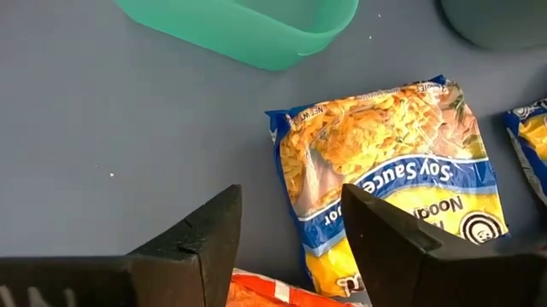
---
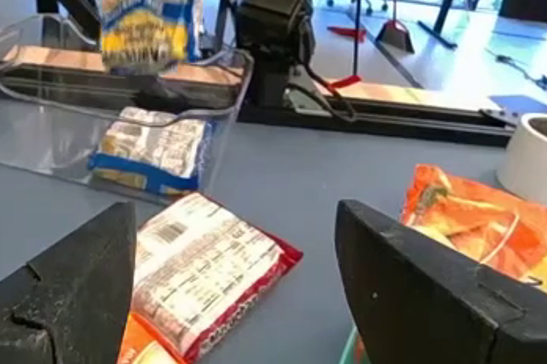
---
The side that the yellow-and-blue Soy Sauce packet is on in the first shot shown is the right.
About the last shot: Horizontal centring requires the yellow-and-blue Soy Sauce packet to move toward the right.
